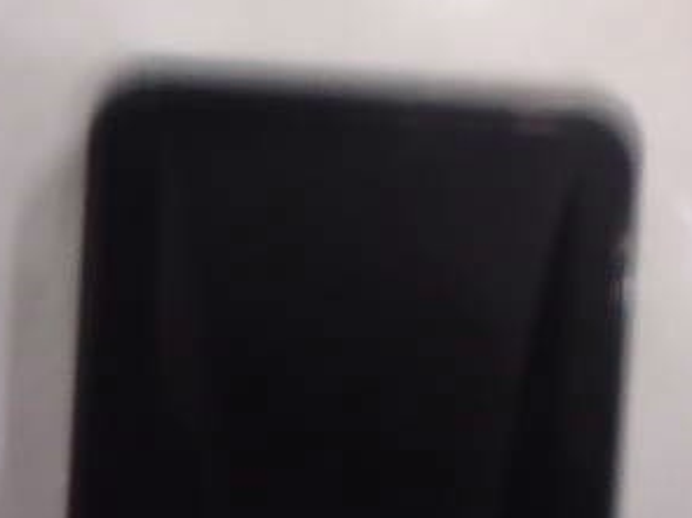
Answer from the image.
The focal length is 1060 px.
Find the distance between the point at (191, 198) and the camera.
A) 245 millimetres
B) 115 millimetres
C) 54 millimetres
B
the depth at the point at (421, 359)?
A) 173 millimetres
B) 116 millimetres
B
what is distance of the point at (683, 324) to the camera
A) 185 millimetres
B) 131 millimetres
B
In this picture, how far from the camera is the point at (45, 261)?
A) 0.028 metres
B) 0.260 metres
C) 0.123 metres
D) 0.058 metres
C
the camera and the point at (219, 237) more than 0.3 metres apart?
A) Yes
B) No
B
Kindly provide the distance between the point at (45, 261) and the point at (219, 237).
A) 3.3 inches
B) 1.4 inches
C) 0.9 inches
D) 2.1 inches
C
